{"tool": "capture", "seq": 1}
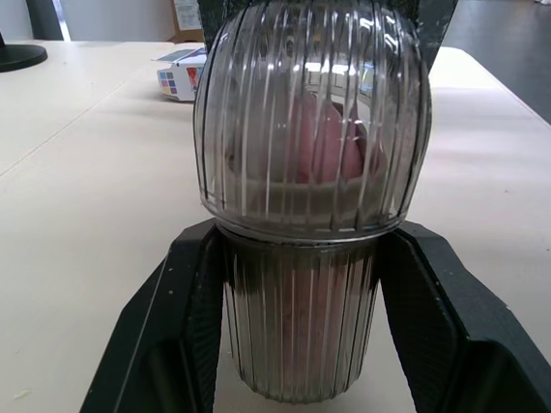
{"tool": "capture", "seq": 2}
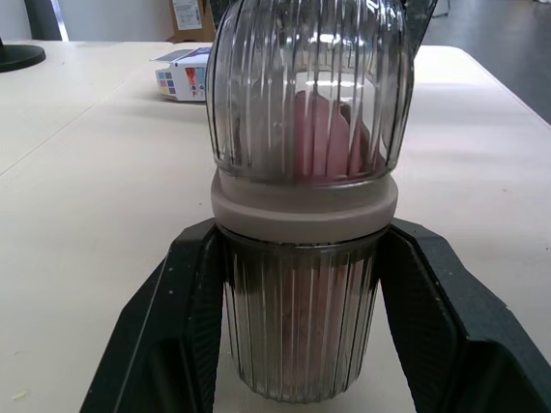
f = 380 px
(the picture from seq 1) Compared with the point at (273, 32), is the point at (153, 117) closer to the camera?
no
